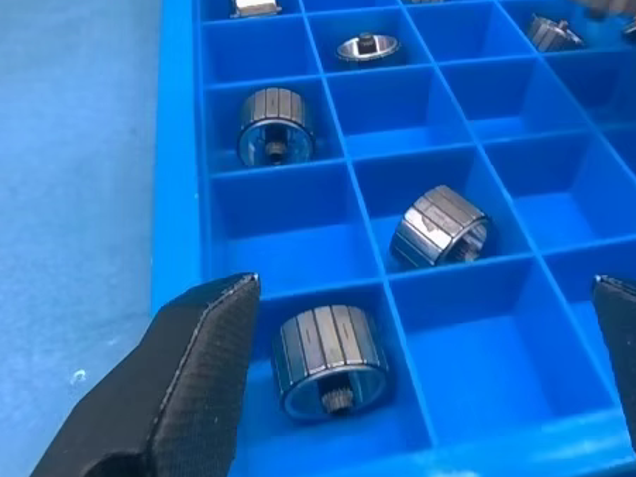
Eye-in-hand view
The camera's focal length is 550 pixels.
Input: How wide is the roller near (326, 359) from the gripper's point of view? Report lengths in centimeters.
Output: approximately 3.3 centimeters
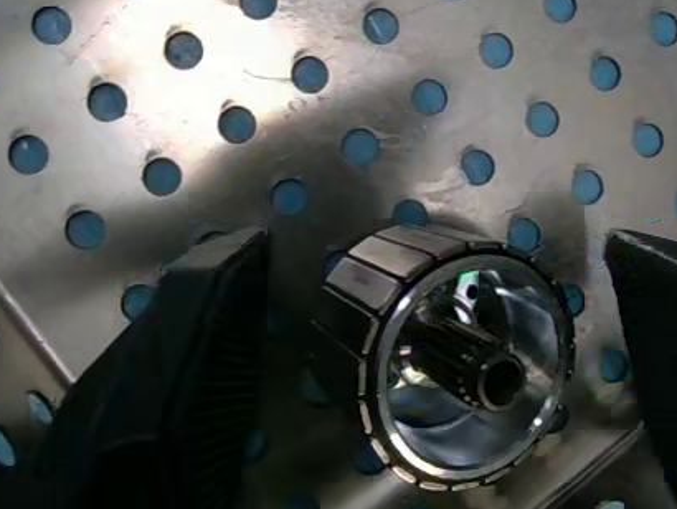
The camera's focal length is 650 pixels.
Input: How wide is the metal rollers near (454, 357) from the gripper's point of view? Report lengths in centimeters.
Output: approximately 3.4 centimeters
